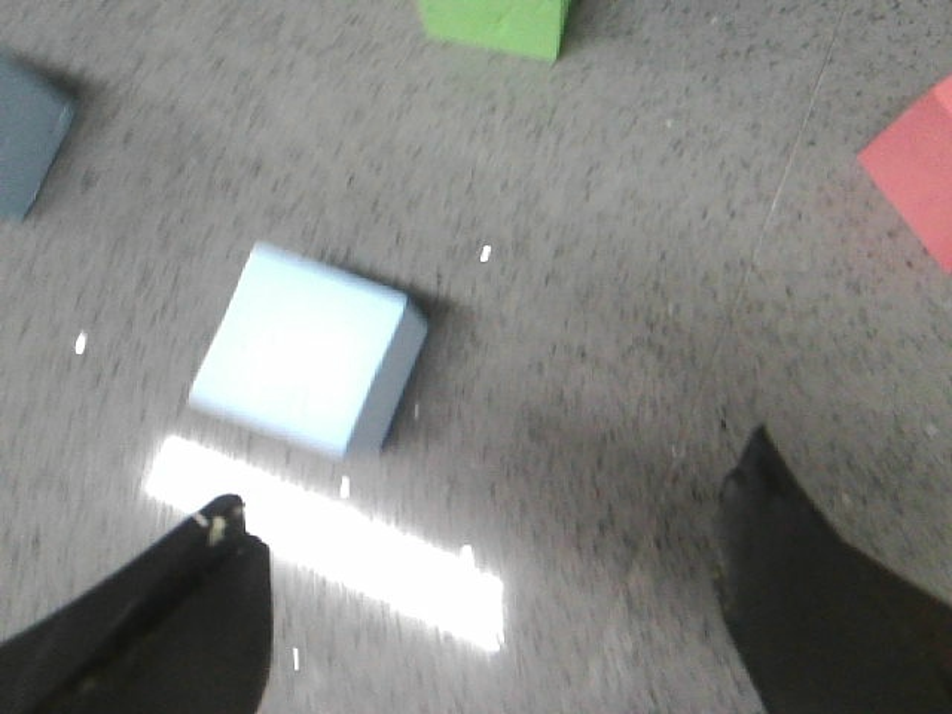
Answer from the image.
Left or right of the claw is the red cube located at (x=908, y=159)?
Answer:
right
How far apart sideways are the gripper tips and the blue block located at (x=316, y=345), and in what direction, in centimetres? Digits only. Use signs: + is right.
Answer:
-5.7
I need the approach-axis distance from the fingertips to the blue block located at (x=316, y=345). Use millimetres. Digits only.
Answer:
136
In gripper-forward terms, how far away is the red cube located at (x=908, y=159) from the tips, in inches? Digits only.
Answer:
7.6
